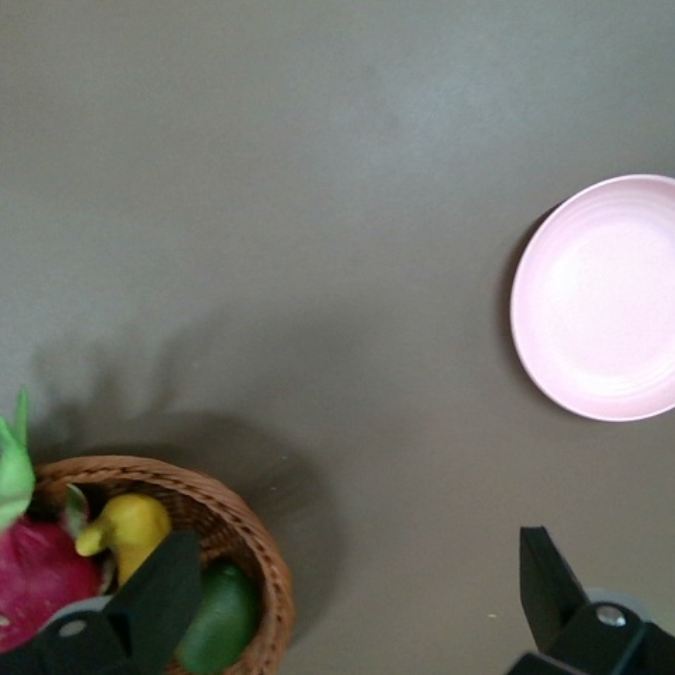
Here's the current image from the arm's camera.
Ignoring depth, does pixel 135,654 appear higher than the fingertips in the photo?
No.
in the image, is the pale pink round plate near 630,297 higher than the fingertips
Yes.
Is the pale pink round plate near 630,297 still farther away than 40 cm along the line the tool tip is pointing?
no
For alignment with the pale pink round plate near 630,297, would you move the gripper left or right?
Right, I think.
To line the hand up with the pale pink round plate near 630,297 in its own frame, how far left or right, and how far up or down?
You'd move 20.7 cm to the right and 6.1 cm up.
